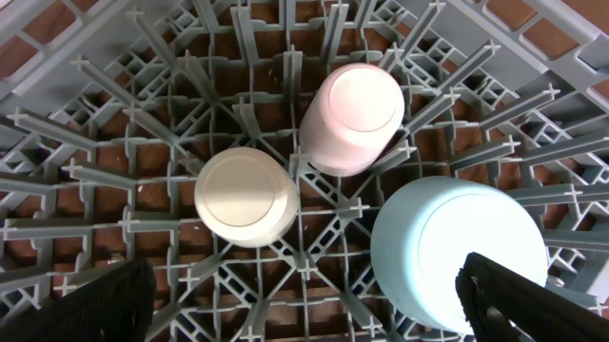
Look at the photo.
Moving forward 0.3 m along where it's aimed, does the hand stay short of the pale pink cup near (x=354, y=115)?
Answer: No
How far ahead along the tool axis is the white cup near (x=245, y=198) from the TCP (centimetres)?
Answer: 9.1 cm
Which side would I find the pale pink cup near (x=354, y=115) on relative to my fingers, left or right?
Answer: Right
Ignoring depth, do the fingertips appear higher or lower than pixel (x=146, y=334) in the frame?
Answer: Higher
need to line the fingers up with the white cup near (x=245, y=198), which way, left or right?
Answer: Left
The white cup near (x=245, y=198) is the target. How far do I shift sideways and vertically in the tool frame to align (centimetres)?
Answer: Left 3.4 cm; down 2.3 cm
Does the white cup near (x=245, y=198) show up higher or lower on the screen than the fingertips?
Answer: Higher
